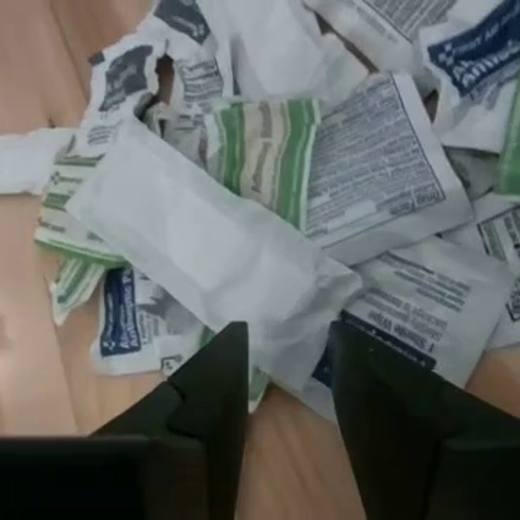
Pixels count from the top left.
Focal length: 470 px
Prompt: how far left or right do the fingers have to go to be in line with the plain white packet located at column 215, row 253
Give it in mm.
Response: left 19 millimeters

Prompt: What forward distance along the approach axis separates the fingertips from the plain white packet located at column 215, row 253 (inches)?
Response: 0.8 inches

